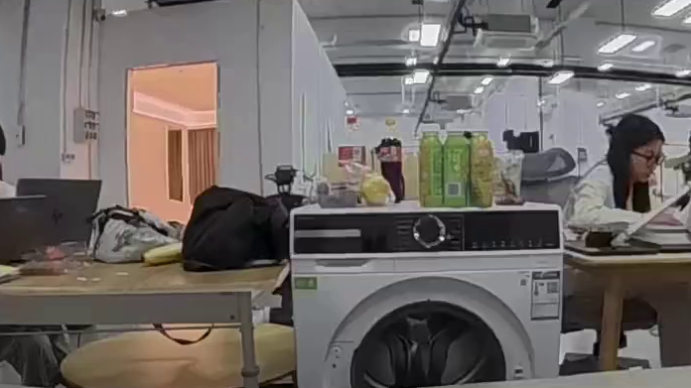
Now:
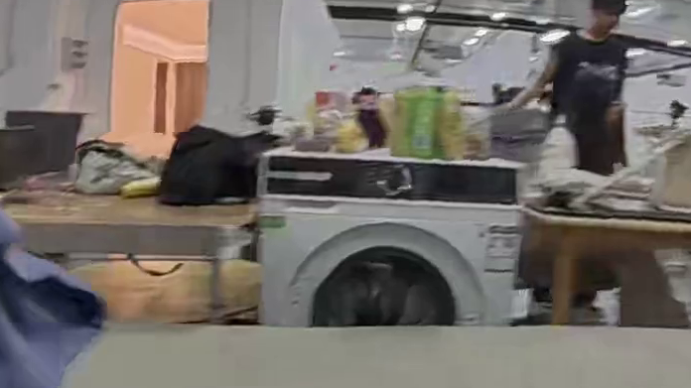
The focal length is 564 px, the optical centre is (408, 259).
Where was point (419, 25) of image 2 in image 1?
[426, 77]
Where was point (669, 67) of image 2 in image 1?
[677, 99]
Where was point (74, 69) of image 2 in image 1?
[88, 140]
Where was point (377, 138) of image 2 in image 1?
[404, 190]
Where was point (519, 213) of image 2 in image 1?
[561, 257]
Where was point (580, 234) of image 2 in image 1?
[627, 273]
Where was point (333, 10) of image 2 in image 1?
[339, 68]
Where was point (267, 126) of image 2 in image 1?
[286, 186]
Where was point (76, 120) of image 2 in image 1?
[93, 187]
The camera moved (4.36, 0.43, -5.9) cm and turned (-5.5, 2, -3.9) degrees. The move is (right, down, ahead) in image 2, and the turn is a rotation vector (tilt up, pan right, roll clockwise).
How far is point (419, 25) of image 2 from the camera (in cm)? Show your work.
Same point in image 1: (426, 77)
Lens distortion: too large to triangulate
Estimated depth ≈ 773.9 cm
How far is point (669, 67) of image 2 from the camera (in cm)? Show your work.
Same point in image 1: (677, 99)
Lens distortion: too large to triangulate
Estimated depth ≈ 751.7 cm
